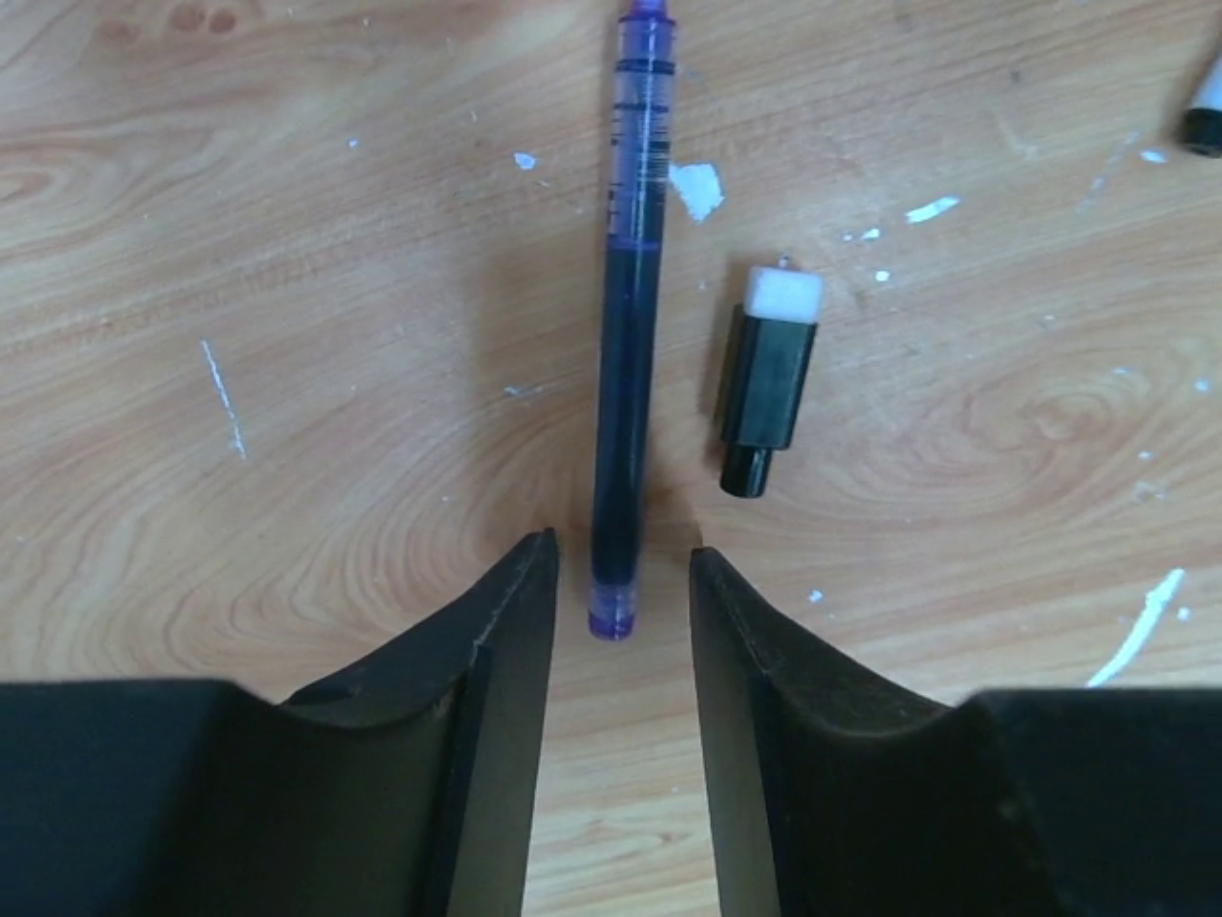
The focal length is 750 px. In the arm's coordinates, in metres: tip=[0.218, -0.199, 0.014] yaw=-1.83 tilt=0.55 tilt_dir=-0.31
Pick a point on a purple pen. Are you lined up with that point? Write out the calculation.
Purple pen: pixel (625, 453)
Going straight down, the gripper lands at: (619, 558)
Error right in the picture ≈ 0.001 m
Error up in the picture ≈ 0.024 m
Picture right, in the arm's axes = (cos(yaw), sin(yaw)) = (cos(-1.83), sin(-1.83)) = (-0.256, -0.967)
Picture up, in the arm's axes = (-sin(yaw), cos(yaw)) = (0.967, -0.256)
Move = error right × picture right + error up × picture up = 0.001 × (-0.256, -0.967) + 0.024 × (0.967, -0.256) = (0.023, -0.007) m
New position = tip + move = (0.218, -0.199) + (0.023, -0.007) = (0.241, -0.206) m
Distance to move = √(0.023² + (-0.007)²) = 0.024 m
Lined up (within 0.02 m)? 0.024 ≥ 0.02, so no
